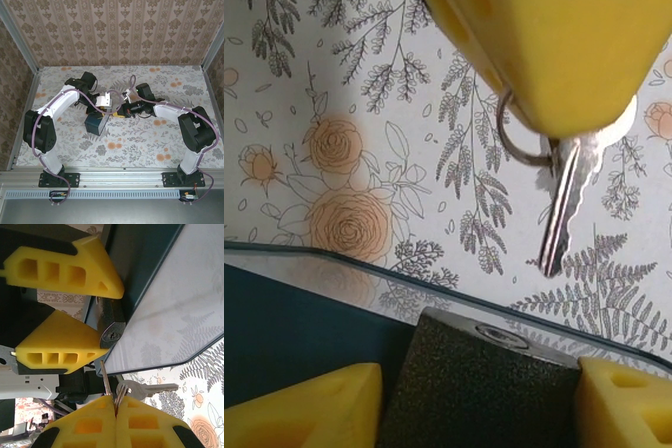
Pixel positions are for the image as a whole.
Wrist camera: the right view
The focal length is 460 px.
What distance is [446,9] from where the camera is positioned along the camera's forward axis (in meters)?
0.085

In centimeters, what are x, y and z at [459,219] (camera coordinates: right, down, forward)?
(0.6, -0.2, 22.2)

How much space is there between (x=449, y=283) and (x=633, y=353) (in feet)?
0.303

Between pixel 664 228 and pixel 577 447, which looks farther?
pixel 664 228

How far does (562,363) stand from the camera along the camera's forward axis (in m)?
0.084

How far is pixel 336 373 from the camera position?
86 mm

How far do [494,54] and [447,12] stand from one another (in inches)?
0.82

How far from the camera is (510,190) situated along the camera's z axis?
0.723 ft

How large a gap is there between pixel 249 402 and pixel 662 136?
0.208 meters

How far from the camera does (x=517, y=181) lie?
22.0 centimetres

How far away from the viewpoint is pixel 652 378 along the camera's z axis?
0.262ft

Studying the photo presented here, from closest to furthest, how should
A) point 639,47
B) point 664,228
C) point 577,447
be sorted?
1. point 639,47
2. point 577,447
3. point 664,228

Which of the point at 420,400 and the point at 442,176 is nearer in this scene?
the point at 420,400

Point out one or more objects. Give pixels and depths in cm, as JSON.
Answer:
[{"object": "dark padlock", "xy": [483, 403], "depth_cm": 8.3}]

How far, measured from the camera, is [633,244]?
21.5cm

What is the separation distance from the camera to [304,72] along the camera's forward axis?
0.230m

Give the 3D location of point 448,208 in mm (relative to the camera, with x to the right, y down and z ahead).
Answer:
(0, -7, 222)

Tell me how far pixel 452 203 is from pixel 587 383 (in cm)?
14.7
